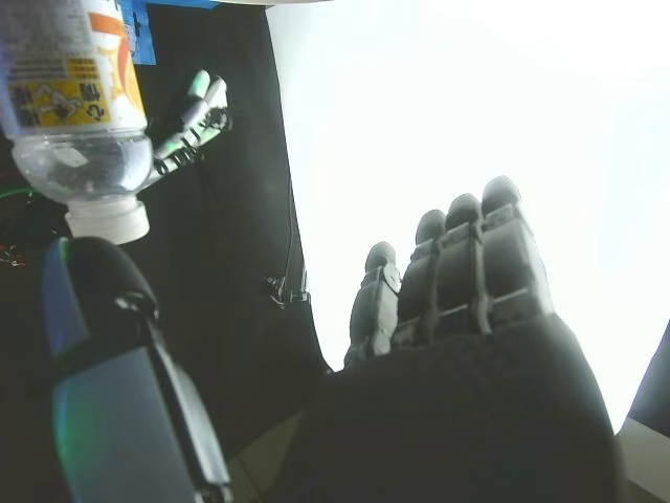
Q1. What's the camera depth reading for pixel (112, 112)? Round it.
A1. About 6 in.

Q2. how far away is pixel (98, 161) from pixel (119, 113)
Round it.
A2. approx 1 in

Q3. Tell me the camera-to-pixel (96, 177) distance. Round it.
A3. Close to 6 in.

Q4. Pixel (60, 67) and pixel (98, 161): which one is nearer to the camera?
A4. That would be pixel (60, 67).

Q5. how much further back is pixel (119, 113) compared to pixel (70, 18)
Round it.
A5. 1 in farther.

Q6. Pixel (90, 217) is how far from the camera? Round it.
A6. Roughly 7 in.

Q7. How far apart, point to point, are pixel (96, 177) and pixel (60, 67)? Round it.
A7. It comes to 2 in.

